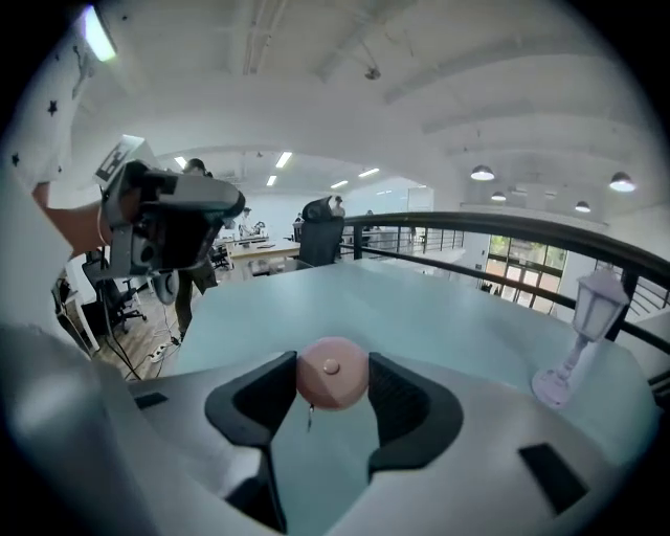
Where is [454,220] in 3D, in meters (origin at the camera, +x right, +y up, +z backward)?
(0.482, 0.210, -0.534)

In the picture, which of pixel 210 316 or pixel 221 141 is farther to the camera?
pixel 221 141

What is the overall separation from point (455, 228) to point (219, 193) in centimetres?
75.1

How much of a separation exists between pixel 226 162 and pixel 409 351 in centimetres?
623.0

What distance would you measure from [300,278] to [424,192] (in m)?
5.443

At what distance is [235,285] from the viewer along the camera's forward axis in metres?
0.535

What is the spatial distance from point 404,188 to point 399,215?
4892 mm

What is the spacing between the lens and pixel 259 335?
29.1cm

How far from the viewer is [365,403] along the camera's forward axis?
16.2 cm

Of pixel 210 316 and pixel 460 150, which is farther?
pixel 460 150

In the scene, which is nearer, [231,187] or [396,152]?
[231,187]

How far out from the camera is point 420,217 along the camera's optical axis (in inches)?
26.36

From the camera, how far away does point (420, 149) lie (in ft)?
10.348

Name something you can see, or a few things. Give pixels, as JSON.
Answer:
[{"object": "dark metal railing", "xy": [503, 225]}, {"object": "single small tape measure", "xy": [331, 372]}]

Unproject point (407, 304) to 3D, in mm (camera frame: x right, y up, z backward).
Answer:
(193, -85, -397)

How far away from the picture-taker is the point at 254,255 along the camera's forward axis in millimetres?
1331

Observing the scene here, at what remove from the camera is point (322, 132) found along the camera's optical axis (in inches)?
81.47

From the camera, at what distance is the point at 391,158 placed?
112.44 inches
